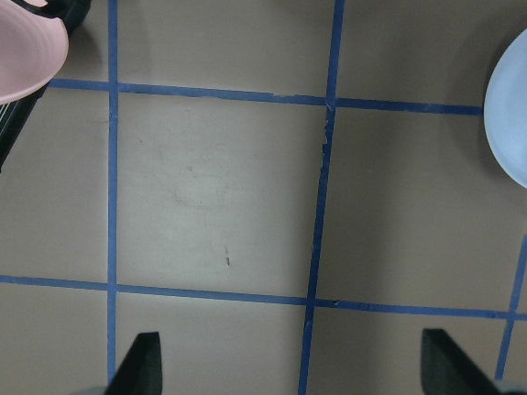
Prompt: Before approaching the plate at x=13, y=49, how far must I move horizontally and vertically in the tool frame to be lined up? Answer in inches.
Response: Move 9.9 inches to the left and 6.4 inches up.

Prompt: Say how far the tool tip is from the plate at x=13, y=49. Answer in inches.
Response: I'd put it at 15.9 inches.

